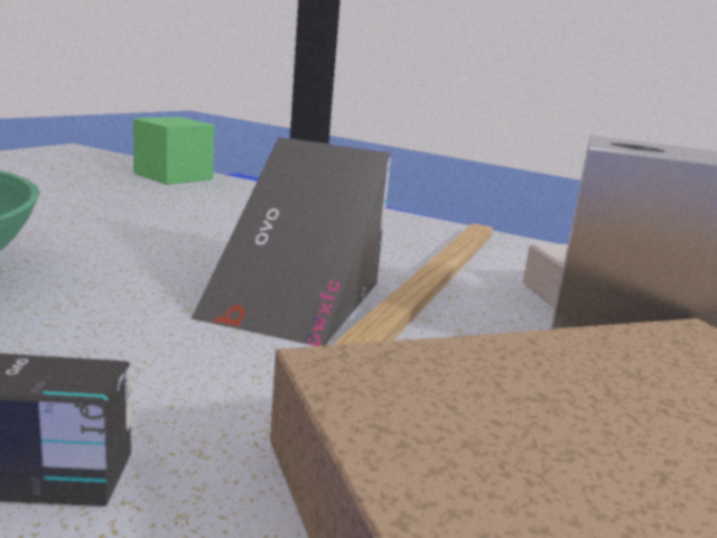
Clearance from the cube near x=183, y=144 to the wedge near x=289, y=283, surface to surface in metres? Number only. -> 0.168
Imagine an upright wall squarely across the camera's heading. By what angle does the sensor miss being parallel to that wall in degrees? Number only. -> 19
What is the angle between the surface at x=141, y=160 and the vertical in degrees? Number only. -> 0
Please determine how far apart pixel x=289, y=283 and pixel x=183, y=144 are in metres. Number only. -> 0.235
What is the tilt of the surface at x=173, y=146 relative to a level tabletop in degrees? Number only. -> 90
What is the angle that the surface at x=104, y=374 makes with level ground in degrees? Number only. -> 0
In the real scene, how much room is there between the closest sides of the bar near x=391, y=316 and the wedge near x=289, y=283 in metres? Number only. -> 0.006
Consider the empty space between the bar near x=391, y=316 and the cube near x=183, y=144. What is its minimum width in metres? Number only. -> 0.192
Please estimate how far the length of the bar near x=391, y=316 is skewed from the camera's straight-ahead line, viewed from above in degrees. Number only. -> 21
